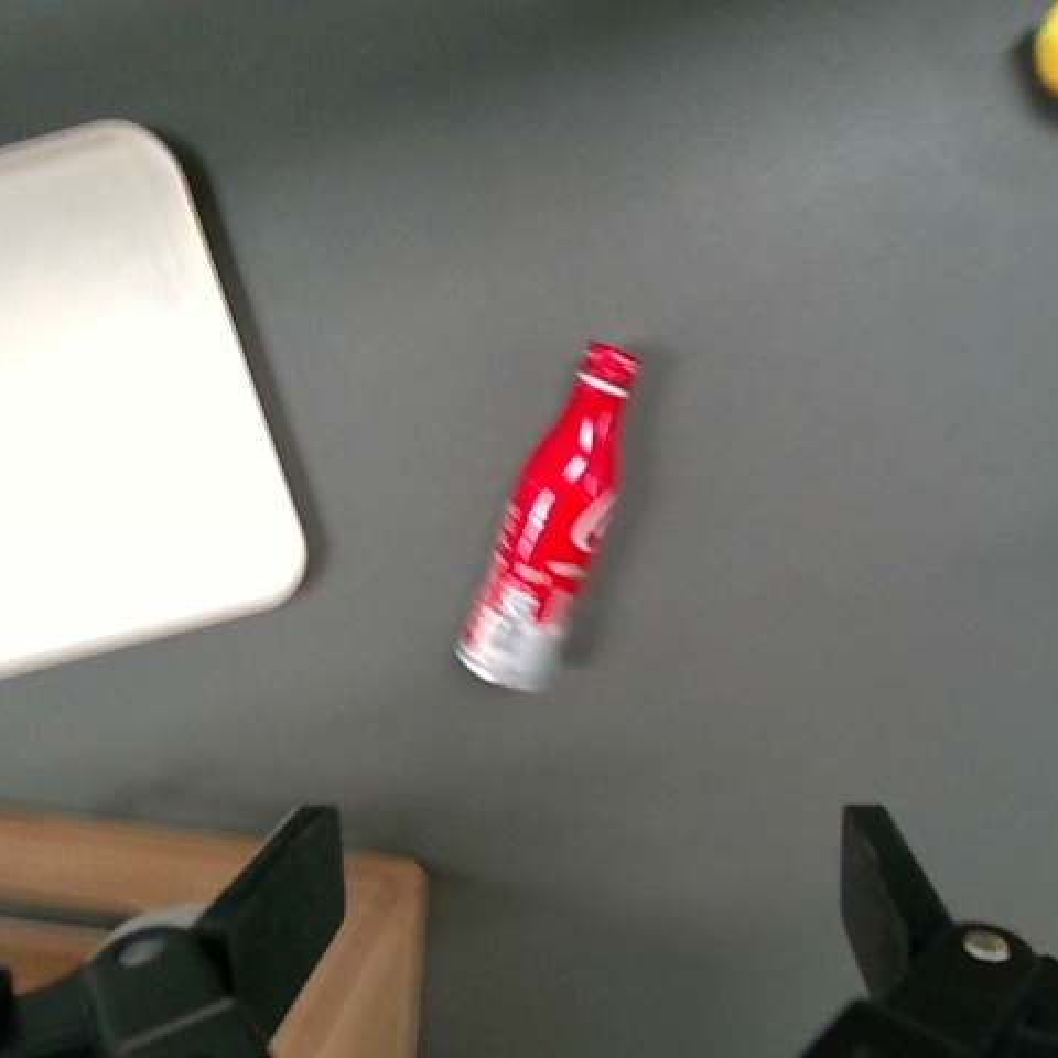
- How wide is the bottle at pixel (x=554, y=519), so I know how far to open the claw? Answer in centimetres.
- 5.2cm.
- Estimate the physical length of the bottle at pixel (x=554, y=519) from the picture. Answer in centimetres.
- 18.4cm.
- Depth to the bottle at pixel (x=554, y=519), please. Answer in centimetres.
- 43.5cm.
